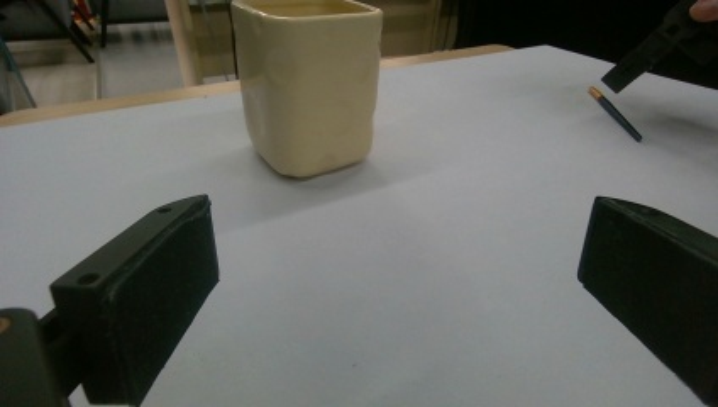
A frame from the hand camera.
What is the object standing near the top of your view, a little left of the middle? It's a cream-coloured cup with a squarish shape.
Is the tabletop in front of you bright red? No, it's pale grey-white.
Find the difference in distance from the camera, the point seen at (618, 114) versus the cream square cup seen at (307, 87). It's 6.5 inches farther away.
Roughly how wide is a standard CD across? A standard CD is about 12 centimetres across.
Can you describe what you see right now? I see a pale tabletop between my two dark gripper fingers, with a cream squarish cup towards the back and a thin dark stick-like object with an orange-tan end at the upper right, near a black tool.
